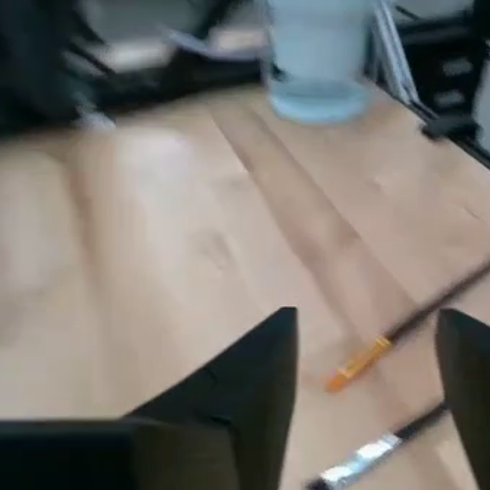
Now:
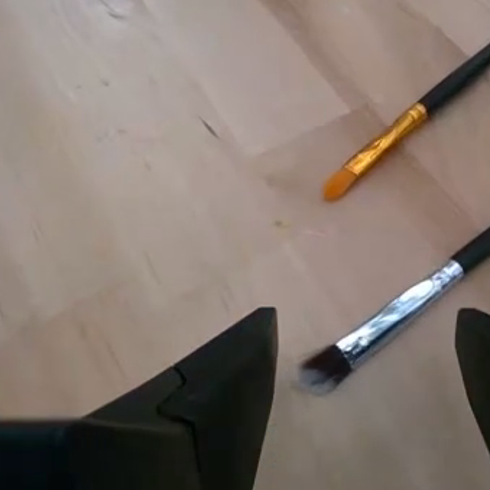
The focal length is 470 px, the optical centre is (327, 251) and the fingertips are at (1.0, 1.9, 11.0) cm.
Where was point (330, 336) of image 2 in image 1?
[320, 468]
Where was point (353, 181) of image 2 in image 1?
[345, 382]
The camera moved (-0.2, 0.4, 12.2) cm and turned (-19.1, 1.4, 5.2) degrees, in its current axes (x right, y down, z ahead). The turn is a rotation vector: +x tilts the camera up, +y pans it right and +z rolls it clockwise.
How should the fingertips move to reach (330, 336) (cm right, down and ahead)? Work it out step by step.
Same point in image 1: (320, 468)
Lens distortion: small, but the point shifts too little to triangulate reliably
Estimated depth ~ 12.6 cm
Right of the camera = (x - centre x) * depth / focal length = (330 - 327) * 12.6 / 470 = 0.1 cm
Down from the camera = (y - centre y) * depth / focal length = (336 - 251) * 12.6 / 470 = 2.3 cm
From the fingertips = (right, down, depth) - fingertips = (0.1, 2.3, 12.6) - (1.0, 1.9, 11.0) = (-0.9, 0.4, 1.6) cm
Would closing now pinch that exact spot? maybe
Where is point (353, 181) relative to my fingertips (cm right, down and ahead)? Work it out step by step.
Same point in image 1: (345, 382)
Lens distortion: small
Without the rotation = (345, 382) rotated by (19.1, -1.4, -5.2) degrees = (337, 221)
Parallax in y = 221 - 181 = 40 px
Pixels from centre = 221 - 251 = -30 px
Depth = (focal length * move down - pixels from centre * move ahead) / parallax = (470 * 0.4 - (-30) * 12.2) / 40 = (188 - (-366)) / 40 = 554 / 40 = 13.8 cm
Right of the camera = (x - centre x) * depth / focal length = (353 - 327) * 13.8 / 470 = 0.8 cm
Down from the camera = (y - centre y) * depth / focal length = (181 - 251) * 13.8 / 470 = -2.1 cm
From the fingertips = (right, down, depth) - fingertips = (0.8, -2.1, 13.8) - (1.0, 1.9, 11.0) = (-0.2, -4.0, 2.8) cm
Would closing now pinch that exact spot? no
